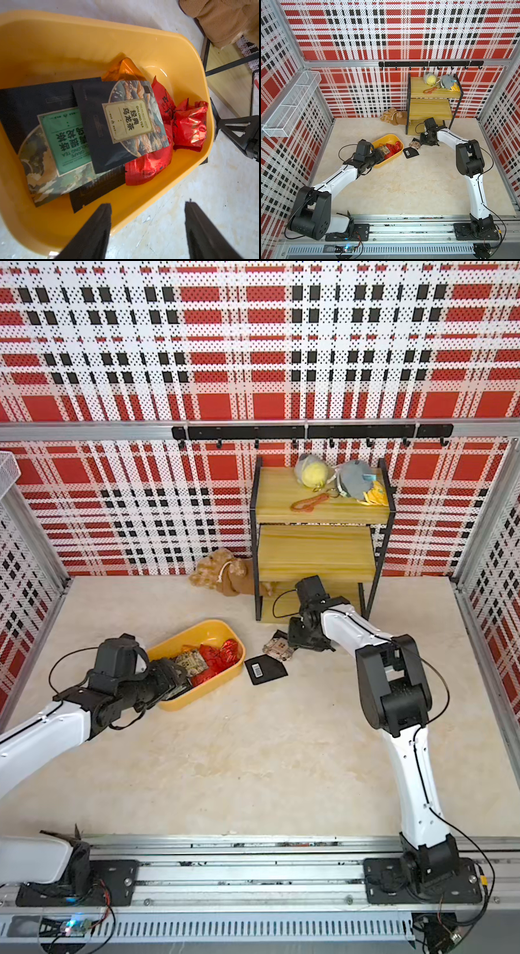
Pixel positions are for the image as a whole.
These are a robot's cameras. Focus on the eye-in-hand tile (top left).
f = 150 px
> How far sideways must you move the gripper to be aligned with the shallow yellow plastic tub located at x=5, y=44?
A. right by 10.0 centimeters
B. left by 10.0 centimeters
B. left by 10.0 centimeters
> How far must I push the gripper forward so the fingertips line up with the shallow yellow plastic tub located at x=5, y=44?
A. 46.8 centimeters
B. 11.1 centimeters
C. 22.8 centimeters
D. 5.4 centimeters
D. 5.4 centimeters
